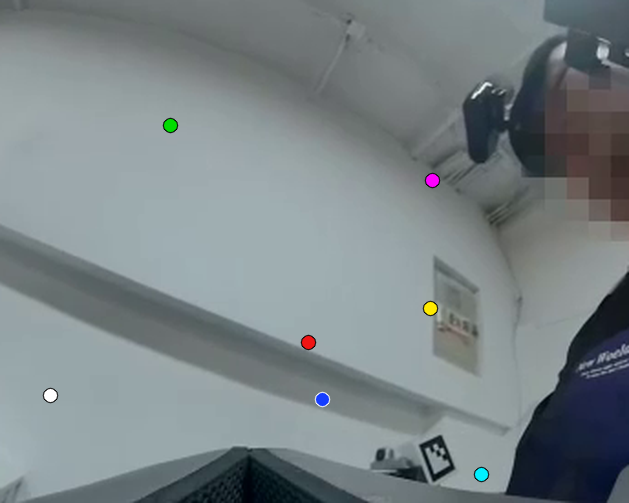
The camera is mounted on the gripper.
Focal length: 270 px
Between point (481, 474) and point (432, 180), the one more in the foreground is point (481, 474).
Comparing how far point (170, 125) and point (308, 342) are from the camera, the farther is point (170, 125).
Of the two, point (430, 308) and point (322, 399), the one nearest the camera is point (322, 399).
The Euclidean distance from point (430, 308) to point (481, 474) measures 38.3 inches.
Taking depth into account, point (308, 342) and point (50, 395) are 35.8 inches apart.
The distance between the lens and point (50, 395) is 21.1 inches.
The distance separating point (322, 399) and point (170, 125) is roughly 52.7 inches.
